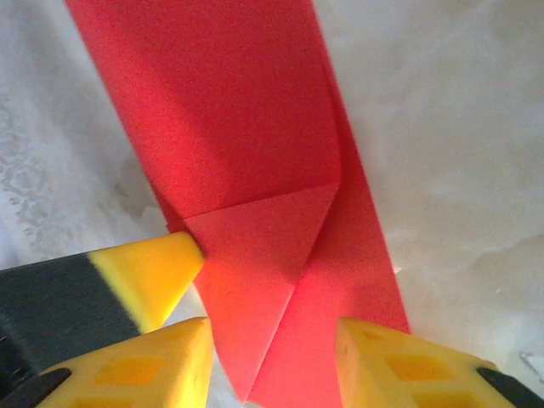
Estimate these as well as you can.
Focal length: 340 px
Input: Give the fingertip-relative position of the red paper at (222, 87), gripper frame. Use centimetres. Answer in JSON. Positive means right and down and forward.
Output: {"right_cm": -1.5, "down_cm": -6.2, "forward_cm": 3.4}
